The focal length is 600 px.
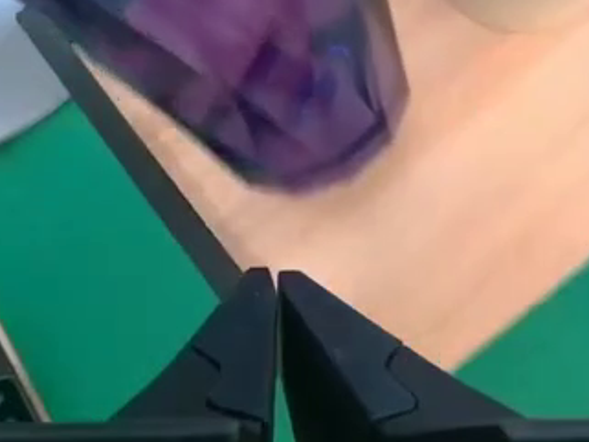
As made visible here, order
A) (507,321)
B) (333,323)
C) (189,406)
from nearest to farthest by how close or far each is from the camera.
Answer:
(189,406)
(333,323)
(507,321)

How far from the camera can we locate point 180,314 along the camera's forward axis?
378 millimetres

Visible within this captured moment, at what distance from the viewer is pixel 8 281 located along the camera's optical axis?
398 millimetres

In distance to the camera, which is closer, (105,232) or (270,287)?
(270,287)

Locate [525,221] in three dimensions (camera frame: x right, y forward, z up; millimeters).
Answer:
(78, 213, 0)

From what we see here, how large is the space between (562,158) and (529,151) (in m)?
0.011

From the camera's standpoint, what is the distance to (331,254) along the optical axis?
22.0cm

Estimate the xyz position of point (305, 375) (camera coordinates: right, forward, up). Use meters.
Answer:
(0.001, 0.088, -0.022)

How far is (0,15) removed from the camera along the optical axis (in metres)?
0.384

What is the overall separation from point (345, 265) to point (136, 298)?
0.207 metres

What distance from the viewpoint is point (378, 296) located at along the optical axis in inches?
8.48

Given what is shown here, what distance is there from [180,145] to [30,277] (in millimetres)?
220

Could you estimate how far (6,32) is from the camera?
1.256 feet

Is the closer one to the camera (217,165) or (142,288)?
(217,165)

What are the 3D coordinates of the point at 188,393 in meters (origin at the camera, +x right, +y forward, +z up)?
(-0.011, 0.063, -0.018)

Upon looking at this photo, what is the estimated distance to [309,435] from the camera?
8.8cm

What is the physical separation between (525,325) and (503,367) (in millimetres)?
27

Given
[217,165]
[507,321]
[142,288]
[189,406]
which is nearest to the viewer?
[189,406]

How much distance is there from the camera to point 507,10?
217 millimetres

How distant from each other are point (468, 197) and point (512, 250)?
0.076ft

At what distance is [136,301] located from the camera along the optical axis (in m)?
0.383

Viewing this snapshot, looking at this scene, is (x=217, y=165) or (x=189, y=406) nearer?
(x=189, y=406)
